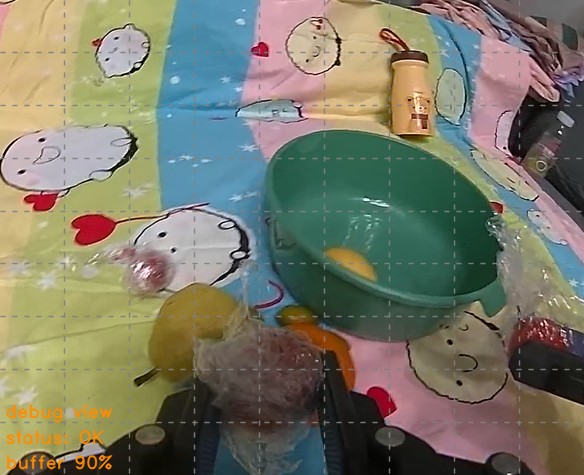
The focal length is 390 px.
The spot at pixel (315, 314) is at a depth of twenty-eight centimetres.
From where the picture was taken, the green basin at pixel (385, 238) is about thirty-seven centimetres away.
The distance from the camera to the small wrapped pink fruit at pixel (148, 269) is twenty-six centimetres.
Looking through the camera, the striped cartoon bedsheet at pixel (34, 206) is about thirty-one centimetres away.
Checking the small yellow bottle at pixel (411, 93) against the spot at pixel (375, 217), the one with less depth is the spot at pixel (375, 217).
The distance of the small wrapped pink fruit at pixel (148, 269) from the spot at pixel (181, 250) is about five centimetres.
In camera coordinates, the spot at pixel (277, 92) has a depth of fifty-five centimetres.
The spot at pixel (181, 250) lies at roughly thirty-one centimetres from the camera.
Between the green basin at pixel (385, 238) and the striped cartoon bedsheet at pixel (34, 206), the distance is thirty-four centimetres.
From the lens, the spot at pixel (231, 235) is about thirty-three centimetres away.
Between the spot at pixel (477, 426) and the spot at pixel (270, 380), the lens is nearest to the spot at pixel (270, 380).
